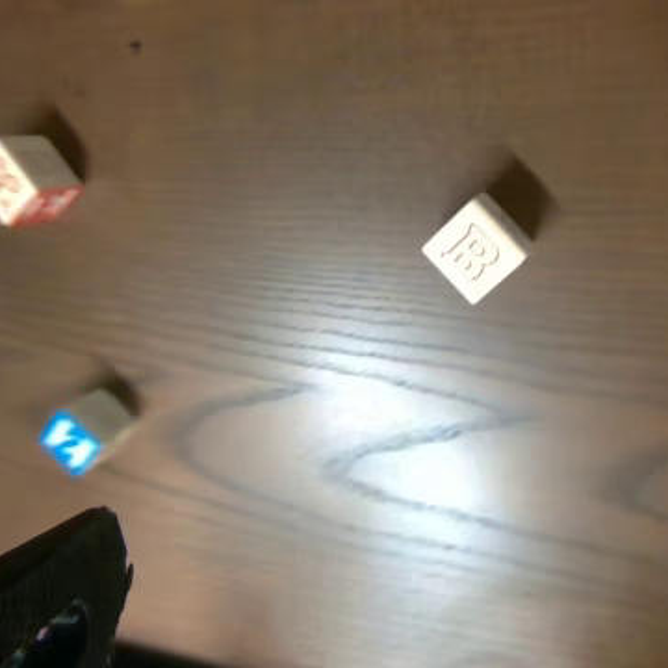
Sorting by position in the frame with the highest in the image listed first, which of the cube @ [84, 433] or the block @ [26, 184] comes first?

The block

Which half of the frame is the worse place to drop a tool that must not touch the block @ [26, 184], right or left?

Left

